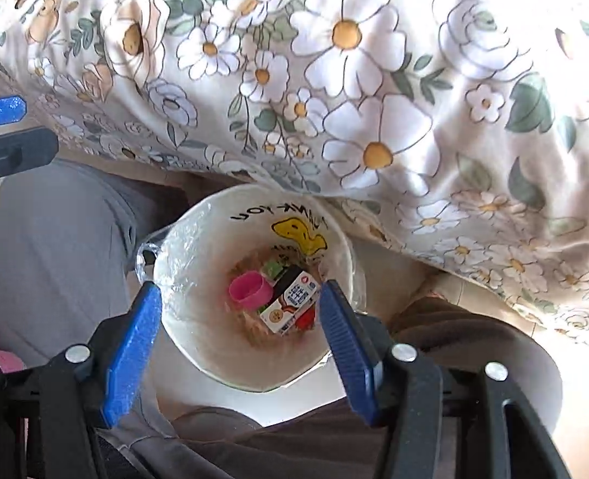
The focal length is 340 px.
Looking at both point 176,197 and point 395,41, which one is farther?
point 176,197

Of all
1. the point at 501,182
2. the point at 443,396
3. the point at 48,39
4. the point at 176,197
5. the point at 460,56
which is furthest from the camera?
the point at 176,197

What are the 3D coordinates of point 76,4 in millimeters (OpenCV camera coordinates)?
(-208, -233, 216)

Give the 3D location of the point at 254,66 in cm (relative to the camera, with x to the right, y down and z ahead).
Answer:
(-2.4, -11.6, 20.3)

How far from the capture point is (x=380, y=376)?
0.08 metres

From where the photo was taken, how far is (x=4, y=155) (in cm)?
9.2

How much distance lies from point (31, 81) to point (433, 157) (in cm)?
43.5

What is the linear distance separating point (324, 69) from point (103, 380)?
19.1 centimetres

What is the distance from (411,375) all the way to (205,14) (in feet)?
0.81

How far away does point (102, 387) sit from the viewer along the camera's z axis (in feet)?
0.21

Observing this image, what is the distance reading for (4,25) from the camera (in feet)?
0.81

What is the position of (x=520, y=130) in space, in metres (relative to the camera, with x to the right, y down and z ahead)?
(0.129, -0.054, 0.147)

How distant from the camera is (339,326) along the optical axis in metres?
0.10

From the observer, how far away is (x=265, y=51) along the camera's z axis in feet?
0.64

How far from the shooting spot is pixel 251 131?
0.761 ft

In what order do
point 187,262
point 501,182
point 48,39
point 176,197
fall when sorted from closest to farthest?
point 501,182
point 48,39
point 187,262
point 176,197

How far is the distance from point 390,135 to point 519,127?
0.263 feet

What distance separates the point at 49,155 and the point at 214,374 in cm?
31.2

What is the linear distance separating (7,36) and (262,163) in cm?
39.0

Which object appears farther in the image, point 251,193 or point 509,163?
point 251,193

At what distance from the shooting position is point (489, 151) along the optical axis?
16.3 cm

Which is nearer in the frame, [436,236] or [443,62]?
[443,62]

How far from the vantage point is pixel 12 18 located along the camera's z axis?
0.801 ft
